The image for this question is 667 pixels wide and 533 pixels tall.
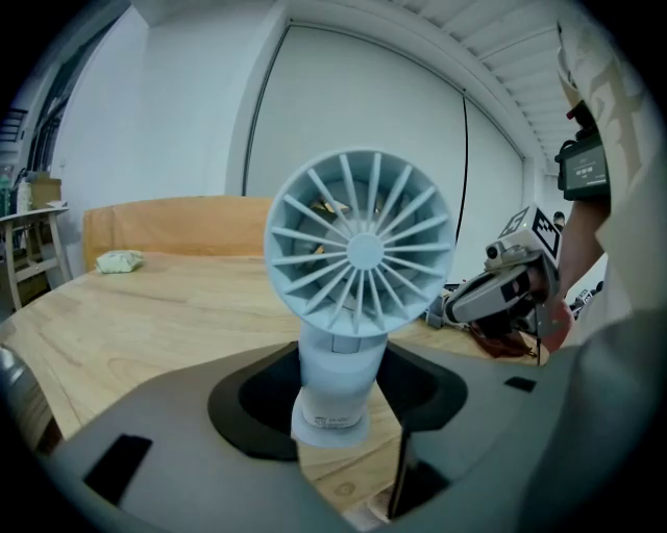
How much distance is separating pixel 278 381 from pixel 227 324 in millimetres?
244

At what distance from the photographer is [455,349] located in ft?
0.760

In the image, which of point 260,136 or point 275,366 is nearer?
point 275,366

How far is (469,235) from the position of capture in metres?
1.300

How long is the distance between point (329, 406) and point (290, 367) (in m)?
0.042

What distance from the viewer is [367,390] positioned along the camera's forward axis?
0.082 meters

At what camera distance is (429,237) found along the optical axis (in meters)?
0.062

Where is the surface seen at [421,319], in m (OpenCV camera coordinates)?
(0.201, 0.124, 0.331)

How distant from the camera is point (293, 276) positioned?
2.56 inches

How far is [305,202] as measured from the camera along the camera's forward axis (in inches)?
2.51

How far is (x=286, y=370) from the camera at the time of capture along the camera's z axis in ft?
0.230

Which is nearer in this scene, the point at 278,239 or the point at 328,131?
the point at 278,239

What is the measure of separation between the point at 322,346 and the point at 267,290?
0.355 meters

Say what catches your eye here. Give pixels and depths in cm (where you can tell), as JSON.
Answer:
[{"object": "small pale handheld fan", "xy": [361, 250], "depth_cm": 5.9}, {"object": "wooden table", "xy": [137, 323]}]

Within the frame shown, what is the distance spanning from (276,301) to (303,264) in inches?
12.20

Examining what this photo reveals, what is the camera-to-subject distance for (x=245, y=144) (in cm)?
71.2

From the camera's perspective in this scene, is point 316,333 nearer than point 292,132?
Yes

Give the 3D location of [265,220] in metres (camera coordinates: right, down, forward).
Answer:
(-0.313, -0.206, 0.652)
